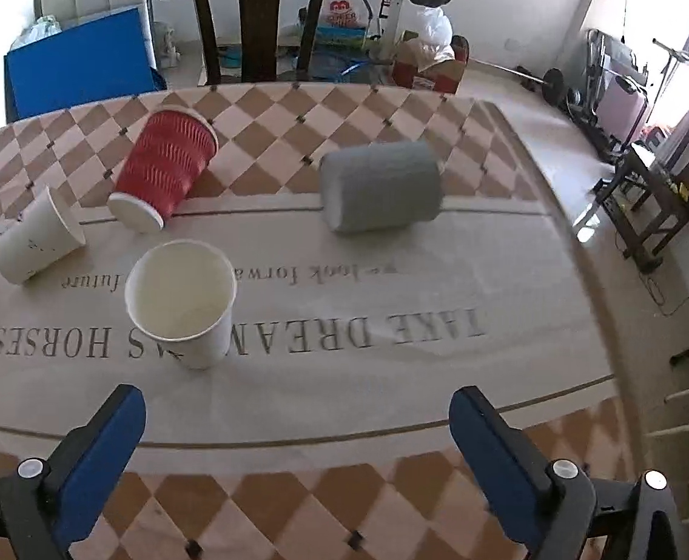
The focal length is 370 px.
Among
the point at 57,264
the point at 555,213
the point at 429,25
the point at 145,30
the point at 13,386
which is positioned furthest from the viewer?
the point at 429,25

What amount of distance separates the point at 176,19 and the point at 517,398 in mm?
2446

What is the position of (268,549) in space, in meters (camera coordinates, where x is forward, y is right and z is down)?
(0.221, -0.049, 0.199)

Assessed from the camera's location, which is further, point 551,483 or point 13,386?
point 13,386

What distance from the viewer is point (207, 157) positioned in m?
0.357

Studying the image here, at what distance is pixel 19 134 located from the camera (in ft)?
1.274

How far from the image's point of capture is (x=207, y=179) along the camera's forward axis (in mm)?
386

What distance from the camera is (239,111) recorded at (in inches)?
18.01

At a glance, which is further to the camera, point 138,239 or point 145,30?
point 145,30

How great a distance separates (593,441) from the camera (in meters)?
0.304

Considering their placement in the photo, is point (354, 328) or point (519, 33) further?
point (519, 33)

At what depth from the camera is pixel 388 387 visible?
0.304 m

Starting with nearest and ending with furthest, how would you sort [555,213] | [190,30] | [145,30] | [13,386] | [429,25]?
[13,386]
[555,213]
[145,30]
[429,25]
[190,30]

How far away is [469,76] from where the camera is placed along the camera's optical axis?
2.220 metres

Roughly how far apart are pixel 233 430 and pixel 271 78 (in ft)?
3.862

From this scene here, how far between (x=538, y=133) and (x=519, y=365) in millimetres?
2208

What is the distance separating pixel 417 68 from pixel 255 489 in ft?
6.860

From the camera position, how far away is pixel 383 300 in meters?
0.345

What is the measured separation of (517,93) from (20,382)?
9.598 ft

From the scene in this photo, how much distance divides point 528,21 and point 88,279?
9.748 ft

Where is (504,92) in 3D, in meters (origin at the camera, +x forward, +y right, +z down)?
(2.203, 1.149, -1.282)

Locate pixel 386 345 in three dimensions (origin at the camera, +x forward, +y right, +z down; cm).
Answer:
(32.3, 3.7, 5.7)

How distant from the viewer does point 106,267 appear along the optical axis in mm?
311
